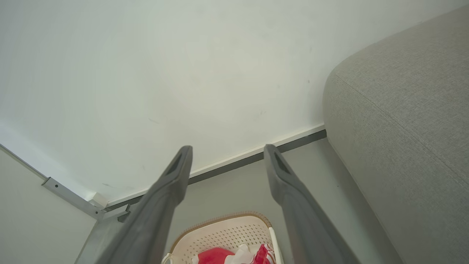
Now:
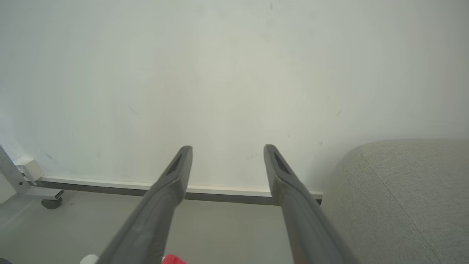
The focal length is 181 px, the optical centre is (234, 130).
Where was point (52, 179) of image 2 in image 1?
[116, 202]
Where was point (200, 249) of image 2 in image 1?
[248, 200]
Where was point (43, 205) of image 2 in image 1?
[120, 221]
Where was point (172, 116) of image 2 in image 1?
[183, 111]
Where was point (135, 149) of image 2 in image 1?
[167, 149]
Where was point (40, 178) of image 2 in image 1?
[107, 204]
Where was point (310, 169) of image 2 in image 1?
[309, 106]
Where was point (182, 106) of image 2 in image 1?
[187, 100]
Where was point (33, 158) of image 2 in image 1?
[96, 191]
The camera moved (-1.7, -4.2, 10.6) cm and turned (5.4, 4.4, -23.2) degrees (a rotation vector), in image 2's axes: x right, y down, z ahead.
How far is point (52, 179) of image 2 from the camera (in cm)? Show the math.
Match in image 1: (116, 202)
Lens distortion: too large to triangulate
Depth by eye ≈ 71.6 cm
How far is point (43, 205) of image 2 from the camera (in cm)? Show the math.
Match in image 1: (120, 221)
Lens distortion: too large to triangulate
Depth by eye ≈ 68.3 cm
